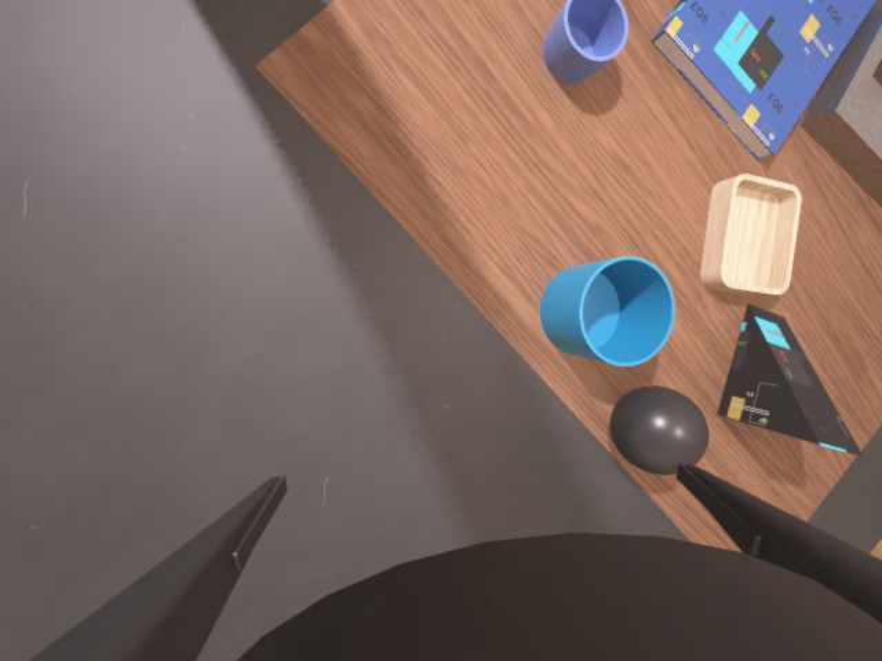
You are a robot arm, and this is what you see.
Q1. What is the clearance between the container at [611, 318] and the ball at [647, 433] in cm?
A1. 3.2 cm

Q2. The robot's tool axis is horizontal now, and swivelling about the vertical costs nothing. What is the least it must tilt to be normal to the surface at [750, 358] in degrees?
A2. 0 deg

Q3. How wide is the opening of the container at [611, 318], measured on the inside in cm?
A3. 7.0 cm

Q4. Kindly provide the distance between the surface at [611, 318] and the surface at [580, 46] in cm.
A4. 21.4 cm

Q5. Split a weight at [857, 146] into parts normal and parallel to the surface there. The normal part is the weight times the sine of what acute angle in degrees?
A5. 1 deg

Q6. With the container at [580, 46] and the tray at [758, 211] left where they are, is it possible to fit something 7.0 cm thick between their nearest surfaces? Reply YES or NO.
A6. YES

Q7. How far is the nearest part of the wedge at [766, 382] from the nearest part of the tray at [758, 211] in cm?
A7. 0.8 cm

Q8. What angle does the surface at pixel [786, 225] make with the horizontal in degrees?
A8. 89 deg

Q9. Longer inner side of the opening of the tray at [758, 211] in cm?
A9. 8.5 cm

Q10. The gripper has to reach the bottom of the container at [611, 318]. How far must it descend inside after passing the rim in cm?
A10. 5.3 cm

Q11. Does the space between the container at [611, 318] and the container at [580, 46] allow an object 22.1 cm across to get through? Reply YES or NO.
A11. NO

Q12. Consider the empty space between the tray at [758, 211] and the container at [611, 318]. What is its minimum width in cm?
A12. 8.4 cm

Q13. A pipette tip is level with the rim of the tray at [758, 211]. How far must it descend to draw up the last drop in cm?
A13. 1.5 cm

